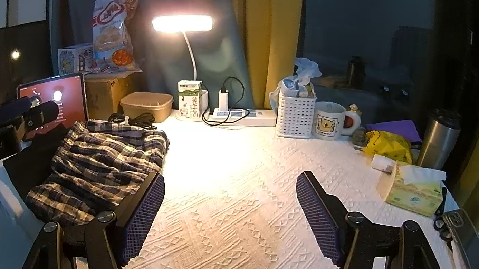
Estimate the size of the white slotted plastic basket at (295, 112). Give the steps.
True size ≈ 9.4 cm
Edge pixels: (277, 114), (313, 118)
Size in pixels = √((313 - 277)² + (118 - 114)²) = 36 px
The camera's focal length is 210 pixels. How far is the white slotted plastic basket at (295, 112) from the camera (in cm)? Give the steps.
Depth = focal length × true size / size in pixels = 210 × 9.4 / 36 = 54.8 cm
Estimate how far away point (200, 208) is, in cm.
33.4
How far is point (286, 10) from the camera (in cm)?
47.8
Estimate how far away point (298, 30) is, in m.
0.507
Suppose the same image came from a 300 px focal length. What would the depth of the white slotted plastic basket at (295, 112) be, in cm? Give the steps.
Depth = focal length × true size / size in pixels = 300 × 9.4 / 36 = 78.3 cm
